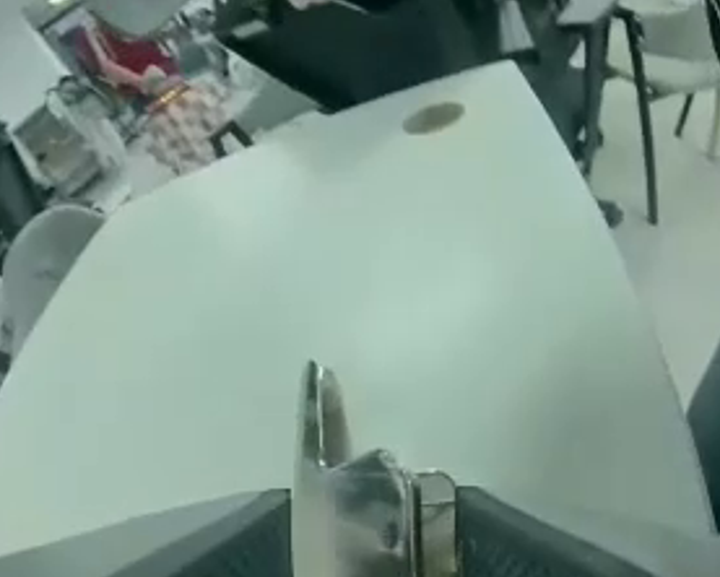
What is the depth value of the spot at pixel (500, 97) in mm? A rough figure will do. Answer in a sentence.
The distance between the lens and the spot at pixel (500, 97) is 339 millimetres.
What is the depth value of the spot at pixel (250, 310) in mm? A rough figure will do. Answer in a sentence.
The distance between the lens and the spot at pixel (250, 310) is 282 millimetres.
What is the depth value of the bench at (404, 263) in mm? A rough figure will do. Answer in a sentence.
The distance between the lens and the bench at (404, 263) is 251 millimetres.
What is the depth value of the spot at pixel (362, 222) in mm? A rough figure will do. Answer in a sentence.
The distance between the lens and the spot at pixel (362, 222) is 295 millimetres.
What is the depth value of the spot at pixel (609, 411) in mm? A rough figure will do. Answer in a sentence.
The distance between the lens and the spot at pixel (609, 411) is 146 millimetres.
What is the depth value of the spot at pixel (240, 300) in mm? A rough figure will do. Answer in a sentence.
The distance between the lens and the spot at pixel (240, 300) is 295 millimetres.
